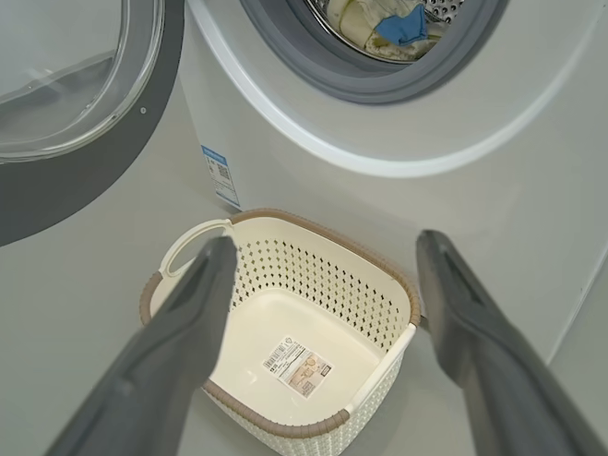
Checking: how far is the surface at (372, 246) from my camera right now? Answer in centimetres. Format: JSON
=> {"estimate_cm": 58.4}
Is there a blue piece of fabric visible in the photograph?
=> Yes, there is.
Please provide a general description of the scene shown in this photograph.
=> A front-loading laundry machine stands with its round door open and some fabric items inside its drum. A cream-coloured plastic basket with a brown rim sits on the grey floor in front of it, holding no laundry. Two dark, blurred gripper fingers extend into the view from the lower part of the image.
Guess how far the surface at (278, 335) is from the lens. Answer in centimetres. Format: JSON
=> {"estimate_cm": 62.6}
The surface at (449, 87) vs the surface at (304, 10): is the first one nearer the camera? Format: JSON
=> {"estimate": true}
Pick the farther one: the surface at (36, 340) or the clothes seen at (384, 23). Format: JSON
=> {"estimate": "surface at (36, 340)"}
